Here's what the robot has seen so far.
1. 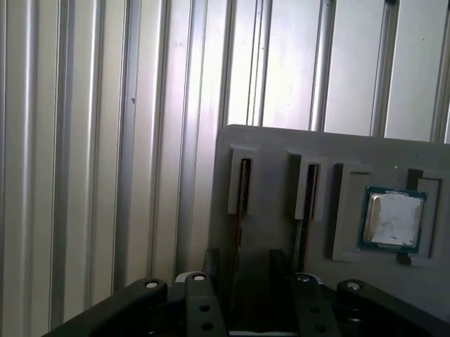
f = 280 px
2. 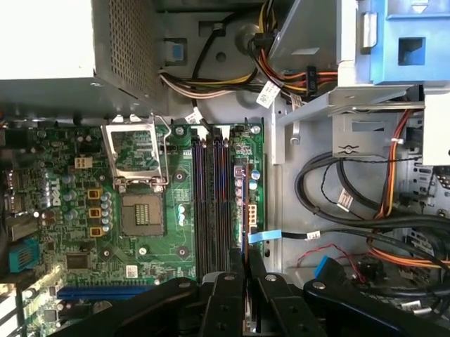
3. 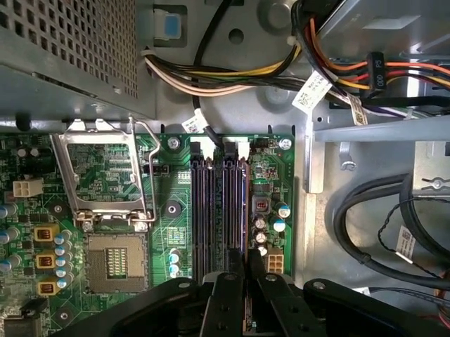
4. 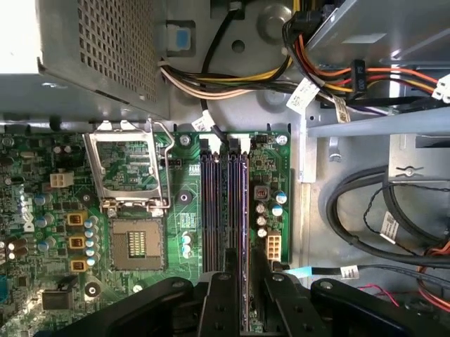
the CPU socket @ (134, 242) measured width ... 40 millimeters
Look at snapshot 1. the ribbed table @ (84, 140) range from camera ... 173 millimeters
